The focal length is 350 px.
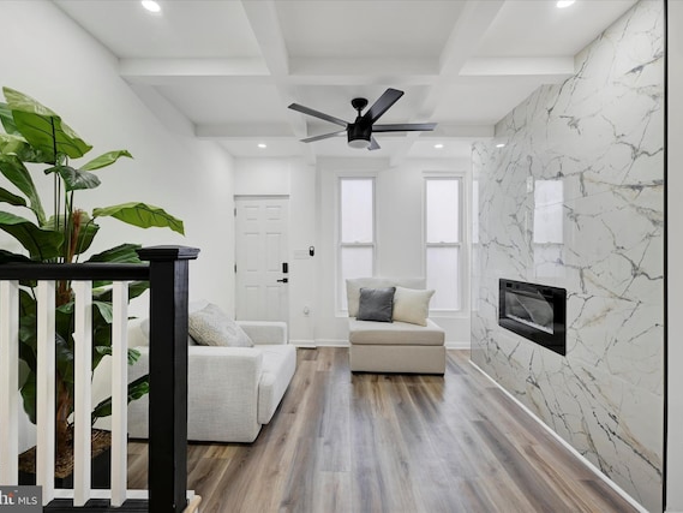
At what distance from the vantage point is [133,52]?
2398mm

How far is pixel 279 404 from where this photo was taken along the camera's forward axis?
2.98m

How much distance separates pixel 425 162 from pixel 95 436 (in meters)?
4.69

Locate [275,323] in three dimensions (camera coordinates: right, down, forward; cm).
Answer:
(-66, 67, 354)

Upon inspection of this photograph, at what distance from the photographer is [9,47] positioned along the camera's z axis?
1664 millimetres

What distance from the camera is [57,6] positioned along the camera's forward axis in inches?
76.7

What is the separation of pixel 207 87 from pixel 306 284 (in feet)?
9.28

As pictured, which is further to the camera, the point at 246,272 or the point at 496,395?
the point at 246,272

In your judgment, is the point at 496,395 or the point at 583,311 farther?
the point at 496,395

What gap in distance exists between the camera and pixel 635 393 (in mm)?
1877

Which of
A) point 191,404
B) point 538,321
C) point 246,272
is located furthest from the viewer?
point 246,272

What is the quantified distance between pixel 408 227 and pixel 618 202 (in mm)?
3127

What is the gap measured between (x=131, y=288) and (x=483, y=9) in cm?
214

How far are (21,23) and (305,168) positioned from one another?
3.43m

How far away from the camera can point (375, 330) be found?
378cm

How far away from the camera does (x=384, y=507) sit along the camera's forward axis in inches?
69.5

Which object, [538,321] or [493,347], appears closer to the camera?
[538,321]

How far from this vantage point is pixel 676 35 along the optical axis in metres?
1.71

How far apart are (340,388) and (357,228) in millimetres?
2455

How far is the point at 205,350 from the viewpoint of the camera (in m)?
2.42

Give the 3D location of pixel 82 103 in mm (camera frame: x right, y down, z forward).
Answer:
(-1548, -910, 2116)

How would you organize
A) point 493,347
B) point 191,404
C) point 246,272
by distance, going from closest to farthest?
point 191,404
point 493,347
point 246,272

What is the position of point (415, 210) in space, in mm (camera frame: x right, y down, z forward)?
(1071, -655, 5065)
